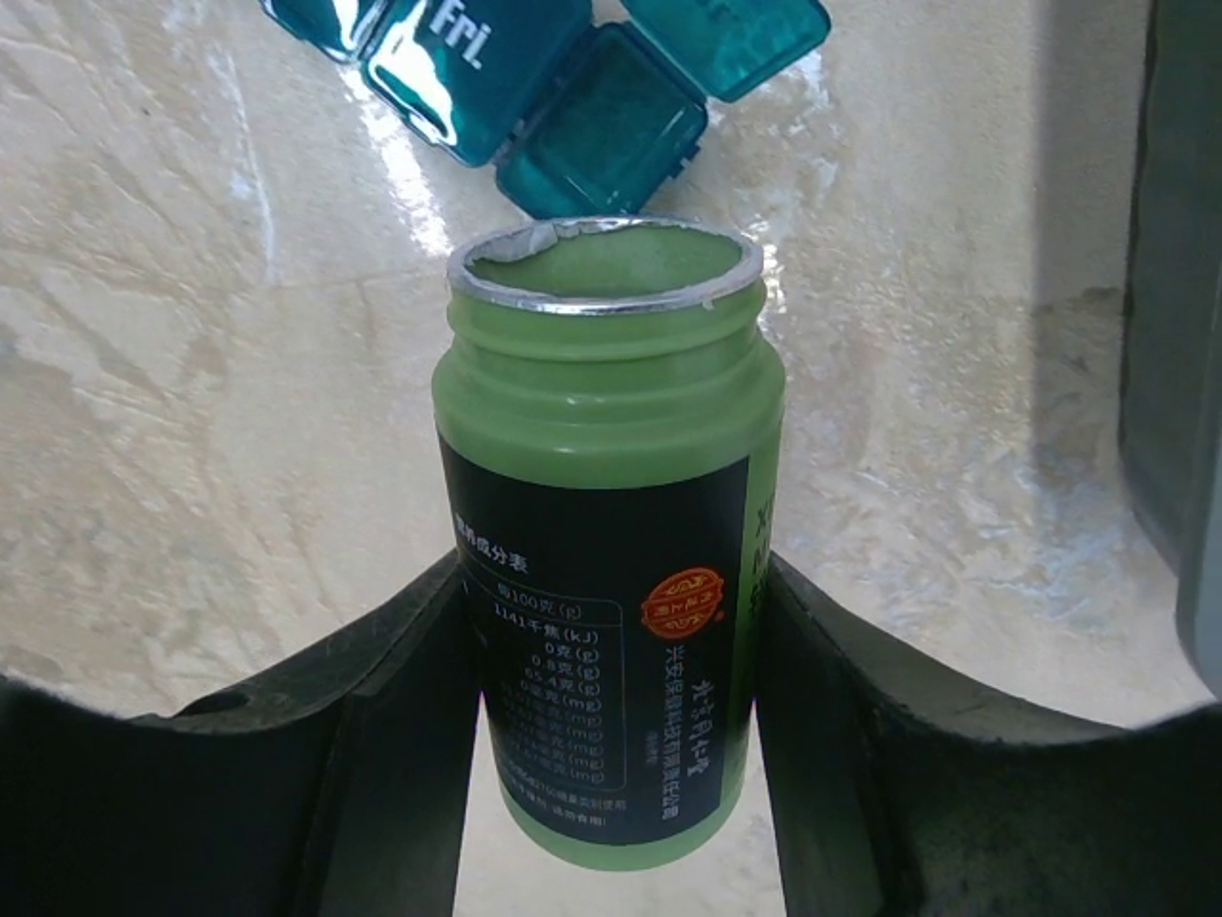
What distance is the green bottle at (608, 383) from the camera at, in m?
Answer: 0.09m
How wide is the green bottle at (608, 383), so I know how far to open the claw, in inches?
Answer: 2in
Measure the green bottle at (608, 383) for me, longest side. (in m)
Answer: 0.11m
